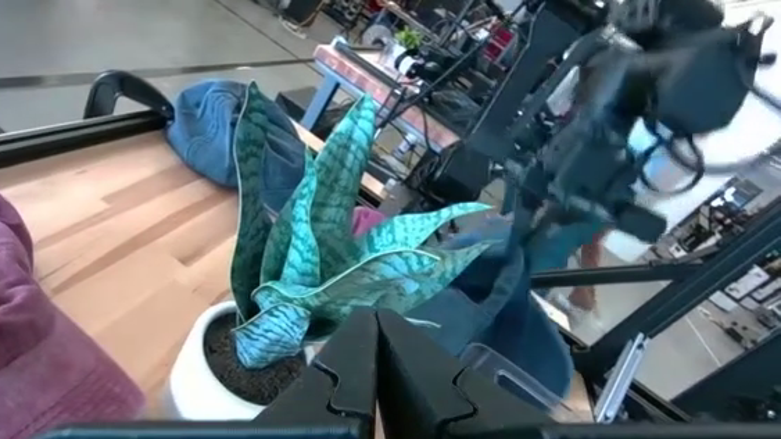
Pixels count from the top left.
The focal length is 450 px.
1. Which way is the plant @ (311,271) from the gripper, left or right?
left
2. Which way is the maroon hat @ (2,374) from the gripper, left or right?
left
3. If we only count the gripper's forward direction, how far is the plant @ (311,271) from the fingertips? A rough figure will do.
14 centimetres
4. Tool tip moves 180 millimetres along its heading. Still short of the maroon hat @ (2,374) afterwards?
no
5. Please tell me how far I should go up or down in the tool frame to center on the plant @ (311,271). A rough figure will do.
4 centimetres down
